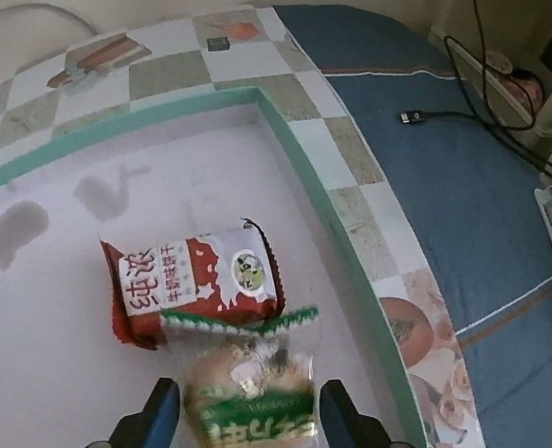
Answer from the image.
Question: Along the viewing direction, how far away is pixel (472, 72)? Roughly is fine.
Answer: About 327 mm

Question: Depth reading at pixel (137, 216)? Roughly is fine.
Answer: About 176 mm

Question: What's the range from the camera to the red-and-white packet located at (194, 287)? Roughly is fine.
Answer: About 131 mm

